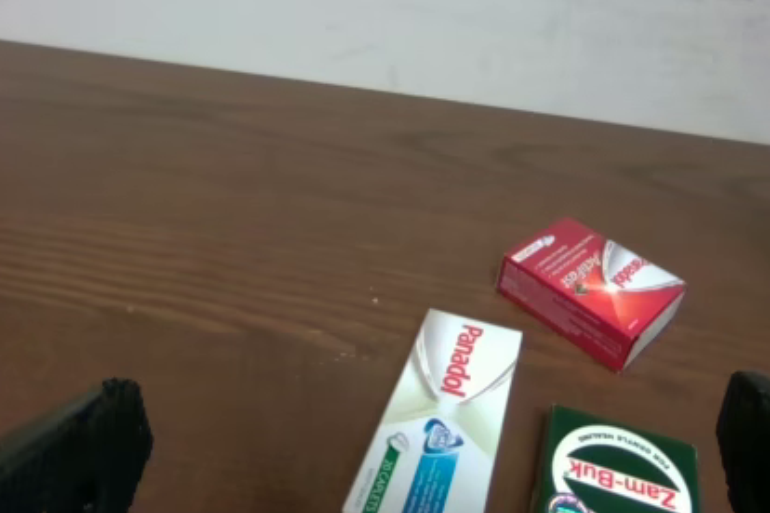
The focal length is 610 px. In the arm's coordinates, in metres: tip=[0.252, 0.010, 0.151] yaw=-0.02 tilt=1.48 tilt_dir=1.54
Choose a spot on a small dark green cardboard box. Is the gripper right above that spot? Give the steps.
Small dark green cardboard box: pixel (614, 469)
Going straight down, the gripper lands: below the picture
Error right in the picture ≈ 0.101 m
Error up in the picture ≈ 0.090 m
Picture right, in the arm's axes = (cos(yaw), sin(yaw)) = (cos(-0.02), sin(-0.02)) = (1.000, -0.020)
Picture up, in the arm's axes = (-sin(yaw), cos(yaw)) = (0.020, 1.000)
Move = error right · picture right + error up · picture up = 0.101 · (1.000, -0.020) + 0.090 · (0.020, 1.000) = (0.103, 0.088) m
New position = tip + move = (0.252, 0.010) + (0.103, 0.088) = (0.355, 0.098) m
Distance to move = √(0.103² + 0.088²) = 0.135 m
Lined up (within 0.02 m)? 0.135 ≥ 0.02, so no
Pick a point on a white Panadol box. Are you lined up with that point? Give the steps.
White Panadol box: pixel (421, 487)
Going straight down, the gripper lands: below the picture
Error right in the picture ≈ 0.019 m
Error up in the picture ≈ 0.075 m
Picture right, in the arm's axes = (cos(yaw), sin(yaw)) = (cos(-0.02), sin(-0.02)) = (1.000, -0.020)
Picture up, in the arm's axes = (-sin(yaw), cos(yaw)) = (0.020, 1.000)
Move = error right · picture right + error up · picture up = 0.019 · (1.000, -0.020) + 0.075 · (0.020, 1.000) = (0.021, 0.075) m
New position = tip + move = (0.252, 0.010) + (0.021, 0.075) = (0.273, 0.085) m
Distance to move = √(0.021² + 0.075²) = 0.078 m
Lined up (within 0.02 m)? 0.078 ≥ 0.02, so no
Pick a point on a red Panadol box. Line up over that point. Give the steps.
Red Panadol box: pixel (583, 283)
Going straight down, the gripper lands: below the picture
Error right in the picture ≈ 0.111 m
Error up in the picture ≈ 0.204 m
Picture right, in the arm's axes = (cos(yaw), sin(yaw)) = (cos(-0.02), sin(-0.02)) = (1.000, -0.020)
Picture up, in the arm's axes = (-sin(yaw), cos(yaw)) = (0.020, 1.000)
Move = error right · picture right + error up · picture up = 0.111 · (1.000, -0.020) + 0.204 · (0.020, 1.000) = (0.115, 0.202) m
New position = tip + move = (0.252, 0.010) + (0.115, 0.202) = (0.367, 0.212) m
Distance to move = √(0.115² + 0.202²) = 0.232 m
Lined up before the move (within 0.02 m)? 0.232 ≥ 0.02, so no
